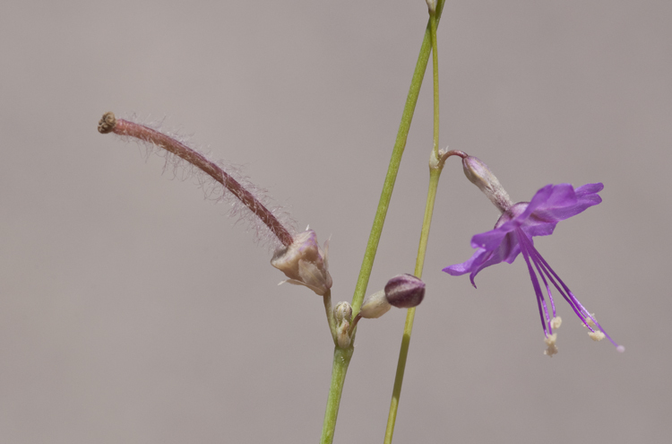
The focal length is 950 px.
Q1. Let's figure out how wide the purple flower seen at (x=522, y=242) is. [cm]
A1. 1.5 cm

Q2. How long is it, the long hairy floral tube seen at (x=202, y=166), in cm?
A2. 2.2 cm

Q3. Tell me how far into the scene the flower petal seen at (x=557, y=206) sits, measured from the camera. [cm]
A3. 9.5 cm

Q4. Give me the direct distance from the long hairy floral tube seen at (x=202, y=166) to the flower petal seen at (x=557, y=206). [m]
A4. 0.035 m

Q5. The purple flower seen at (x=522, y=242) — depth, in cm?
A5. 9.7 cm

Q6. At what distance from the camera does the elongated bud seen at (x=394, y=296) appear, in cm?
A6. 9.0 cm

